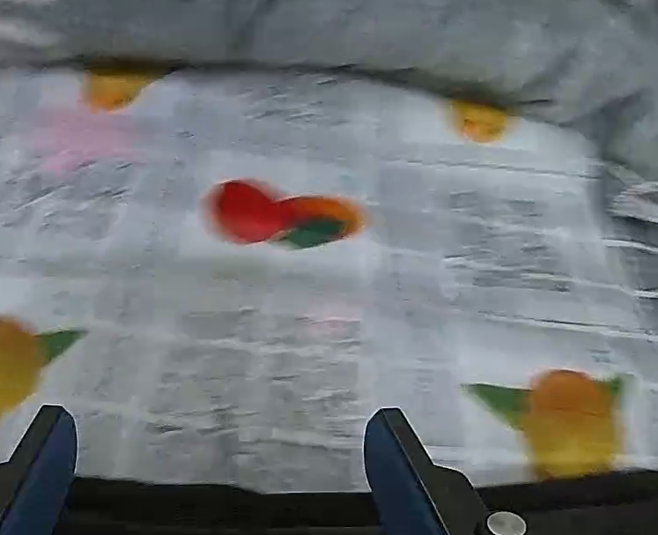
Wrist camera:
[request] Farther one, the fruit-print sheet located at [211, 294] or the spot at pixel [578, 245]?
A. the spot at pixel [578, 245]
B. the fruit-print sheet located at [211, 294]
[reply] A. the spot at pixel [578, 245]
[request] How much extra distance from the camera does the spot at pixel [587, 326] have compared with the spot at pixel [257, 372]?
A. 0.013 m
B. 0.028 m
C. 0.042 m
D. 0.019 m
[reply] C. 0.042 m
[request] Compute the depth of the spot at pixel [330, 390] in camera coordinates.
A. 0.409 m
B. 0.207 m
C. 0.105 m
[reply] B. 0.207 m
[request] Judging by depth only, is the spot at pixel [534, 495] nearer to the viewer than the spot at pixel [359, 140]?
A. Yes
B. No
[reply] A. Yes
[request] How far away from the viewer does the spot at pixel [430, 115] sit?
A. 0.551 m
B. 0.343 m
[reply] B. 0.343 m
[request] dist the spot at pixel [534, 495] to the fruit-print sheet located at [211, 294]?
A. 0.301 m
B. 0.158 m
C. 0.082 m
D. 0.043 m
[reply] B. 0.158 m
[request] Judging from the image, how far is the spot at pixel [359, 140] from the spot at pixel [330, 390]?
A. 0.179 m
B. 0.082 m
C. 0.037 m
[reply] A. 0.179 m
